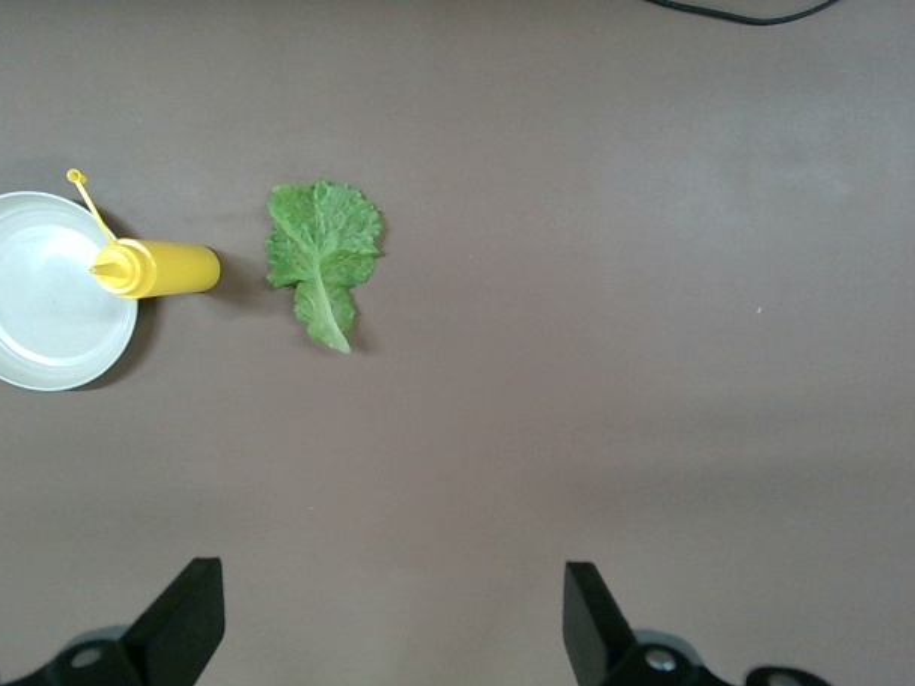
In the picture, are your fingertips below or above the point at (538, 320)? below
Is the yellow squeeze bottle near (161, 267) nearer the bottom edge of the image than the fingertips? no
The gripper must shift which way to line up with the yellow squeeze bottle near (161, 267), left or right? left
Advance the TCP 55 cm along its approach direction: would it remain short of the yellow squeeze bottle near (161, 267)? no
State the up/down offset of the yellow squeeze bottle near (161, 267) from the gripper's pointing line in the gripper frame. up by 10.2 cm
